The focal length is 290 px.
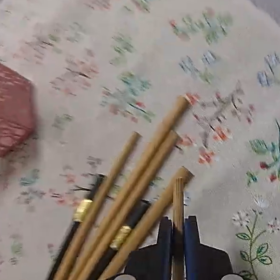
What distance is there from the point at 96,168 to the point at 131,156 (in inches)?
1.29

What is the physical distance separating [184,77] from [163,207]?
0.10 meters

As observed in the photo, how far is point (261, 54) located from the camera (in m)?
0.18

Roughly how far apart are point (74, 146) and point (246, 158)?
0.14m

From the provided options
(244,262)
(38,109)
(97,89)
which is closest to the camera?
(244,262)

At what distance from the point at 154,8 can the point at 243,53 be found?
10.7cm

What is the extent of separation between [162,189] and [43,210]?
12.0 cm

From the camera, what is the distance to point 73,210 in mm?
227

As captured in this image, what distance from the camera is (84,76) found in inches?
10.48

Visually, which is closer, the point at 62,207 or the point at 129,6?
the point at 62,207

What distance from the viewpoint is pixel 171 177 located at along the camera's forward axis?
7.59 inches

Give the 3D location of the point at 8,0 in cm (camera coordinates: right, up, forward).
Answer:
(-23.1, 23.7, 41.0)

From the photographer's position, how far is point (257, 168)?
16.5 cm

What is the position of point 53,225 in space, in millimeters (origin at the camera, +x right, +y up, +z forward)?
(-77, -73, 234)

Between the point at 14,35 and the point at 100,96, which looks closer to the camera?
the point at 100,96

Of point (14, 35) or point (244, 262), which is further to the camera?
point (14, 35)

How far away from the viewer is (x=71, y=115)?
0.850ft

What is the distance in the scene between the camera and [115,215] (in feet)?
0.66

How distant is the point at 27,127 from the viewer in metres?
0.28

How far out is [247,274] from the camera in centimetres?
15.0

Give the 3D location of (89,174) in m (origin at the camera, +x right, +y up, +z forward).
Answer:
(-0.041, -0.028, 0.228)

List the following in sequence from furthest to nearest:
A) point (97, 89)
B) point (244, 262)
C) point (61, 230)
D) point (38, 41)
point (38, 41) → point (97, 89) → point (61, 230) → point (244, 262)

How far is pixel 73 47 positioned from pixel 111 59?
0.06 meters
